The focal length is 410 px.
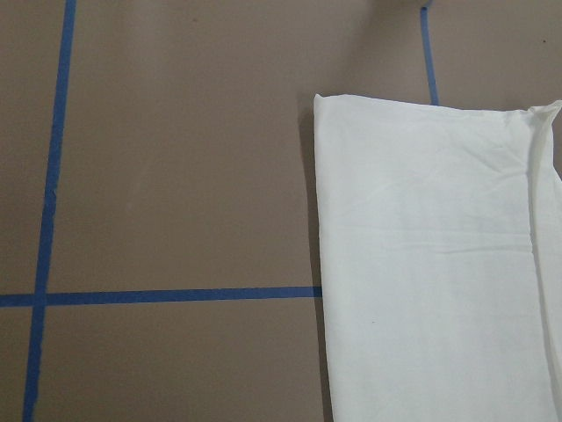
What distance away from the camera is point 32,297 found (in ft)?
1.084

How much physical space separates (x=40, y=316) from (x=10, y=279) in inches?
1.53

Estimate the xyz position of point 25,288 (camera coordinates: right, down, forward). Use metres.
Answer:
(-0.208, 0.061, 0.330)

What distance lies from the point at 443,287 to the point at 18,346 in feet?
1.261

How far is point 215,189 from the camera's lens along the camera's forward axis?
0.388 m

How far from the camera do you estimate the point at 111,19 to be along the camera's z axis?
1.334 feet

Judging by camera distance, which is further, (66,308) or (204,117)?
(204,117)

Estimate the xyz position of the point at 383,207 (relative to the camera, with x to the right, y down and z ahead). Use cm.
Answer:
(10.6, -0.6, 42.4)

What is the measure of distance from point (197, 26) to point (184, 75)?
60 millimetres

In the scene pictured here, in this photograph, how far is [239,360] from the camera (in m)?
0.355

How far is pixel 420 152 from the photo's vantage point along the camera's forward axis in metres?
0.453

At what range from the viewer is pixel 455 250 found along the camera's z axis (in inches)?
16.95

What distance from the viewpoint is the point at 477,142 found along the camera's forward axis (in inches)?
18.71

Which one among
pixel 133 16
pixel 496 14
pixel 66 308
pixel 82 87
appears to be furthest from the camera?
pixel 496 14

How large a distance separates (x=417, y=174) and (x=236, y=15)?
26.1 cm

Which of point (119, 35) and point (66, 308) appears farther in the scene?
point (119, 35)

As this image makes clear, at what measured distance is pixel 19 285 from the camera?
13.01 inches

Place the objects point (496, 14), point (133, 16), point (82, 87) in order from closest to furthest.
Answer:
point (82, 87) < point (133, 16) < point (496, 14)

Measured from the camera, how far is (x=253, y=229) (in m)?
0.387

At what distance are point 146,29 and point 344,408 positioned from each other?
41.0cm

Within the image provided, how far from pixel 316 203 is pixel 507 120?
0.899ft

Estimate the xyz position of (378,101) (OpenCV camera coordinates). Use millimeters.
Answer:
(109, -125, 456)

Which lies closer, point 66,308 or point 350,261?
point 66,308
